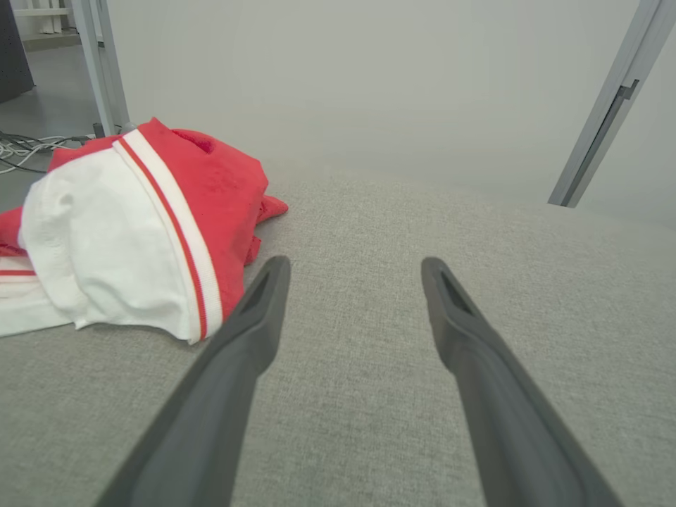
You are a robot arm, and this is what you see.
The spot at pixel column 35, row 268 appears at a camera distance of 21 cm.
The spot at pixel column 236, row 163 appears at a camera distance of 25 cm.
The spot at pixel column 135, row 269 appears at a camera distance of 20 cm.
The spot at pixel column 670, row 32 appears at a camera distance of 49 cm.
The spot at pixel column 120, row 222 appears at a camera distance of 20 cm.
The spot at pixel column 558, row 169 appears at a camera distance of 65 cm.
